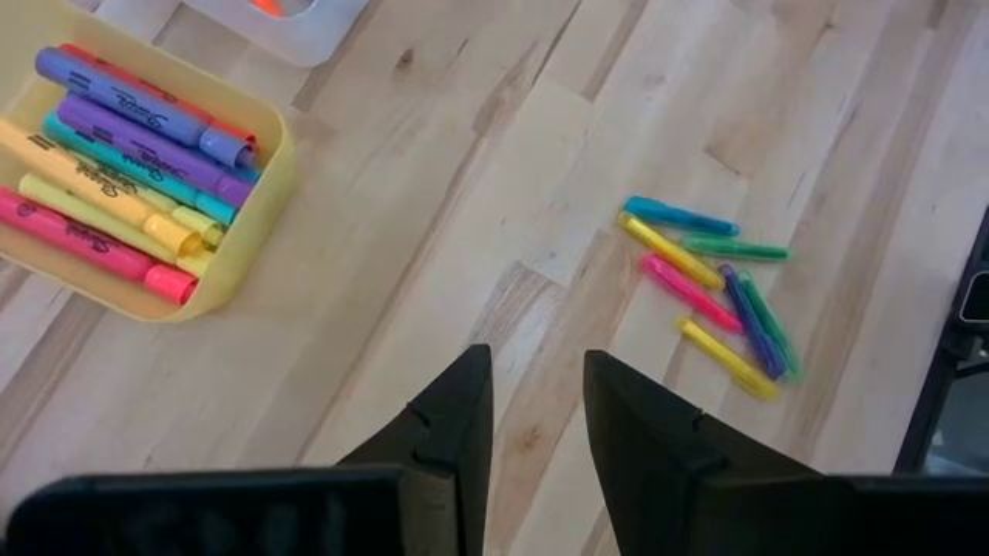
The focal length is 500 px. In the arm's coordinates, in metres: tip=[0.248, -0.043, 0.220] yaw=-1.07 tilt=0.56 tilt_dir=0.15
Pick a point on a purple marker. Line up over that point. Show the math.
Purple marker: at (59, 67)
Where the gripper would land: (445, 370)
Offset right in the image ~ -0.218 m
Offset up in the image ~ 0.165 m
Image right, in the arm's axes = (cos(yaw), sin(yaw)) = (cos(-1.07), sin(-1.07)) = (0.480, -0.877)
Image up, in the arm's axes = (-sin(yaw), cos(yaw)) = (0.877, 0.480)
Move = offset right * image right + offset up * image up = -0.218 * (0.480, -0.877) + 0.165 * (0.877, 0.480) = (0.040, 0.270) m
Goal = tip + move = (0.248, -0.043) + (0.040, 0.270) = (0.288, 0.227) m
Distance to move = sqrt(0.040**2 + 0.270**2) = 0.273 m
Lined up already (within 0.02 m)? 0.273 >= 0.02, so no
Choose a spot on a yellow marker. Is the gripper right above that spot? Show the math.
Yellow marker: at (668, 249)
Where the gripper would land: (445, 370)
Offset right in the image ~ 0.150 m
Offset up in the image ~ 0.081 m
Image right, in the arm's axes = (cos(yaw), sin(yaw)) = (cos(-1.07), sin(-1.07)) = (0.480, -0.877)
Image up, in the arm's axes = (-sin(yaw), cos(yaw)) = (0.877, 0.480)
Move = offset right * image right + offset up * image up = 0.150 * (0.480, -0.877) + 0.081 * (0.877, 0.480) = (0.143, -0.093) m
Goal = tip + move = (0.248, -0.043) + (0.143, -0.093) = (0.391, -0.136) m
Distance to move = sqrt(0.143**2 + (-0.093)**2) = 0.171 m
Lined up (within 0.02 m)? 0.171 >= 0.02, so no
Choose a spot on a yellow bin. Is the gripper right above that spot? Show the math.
Yellow bin: at (39, 25)
Where the gripper would land: (445, 370)
Offset right in the image ~ -0.234 m
Offset up in the image ~ 0.193 m
Image right, in the arm's axes = (cos(yaw), sin(yaw)) = (cos(-1.07), sin(-1.07)) = (0.480, -0.877)
Image up, in the arm's axes = (-sin(yaw), cos(yaw)) = (0.877, 0.480)
Move = offset right * image right + offset up * image up = -0.234 * (0.480, -0.877) + 0.193 * (0.877, 0.480) = (0.057, 0.298) m
Goal = tip + move = (0.248, -0.043) + (0.057, 0.298) = (0.305, 0.255) m
Distance to move = sqrt(0.057**2 + 0.298**2) = 0.303 m
Lined up (within 0.02 m)? 0.303 >= 0.02, so no
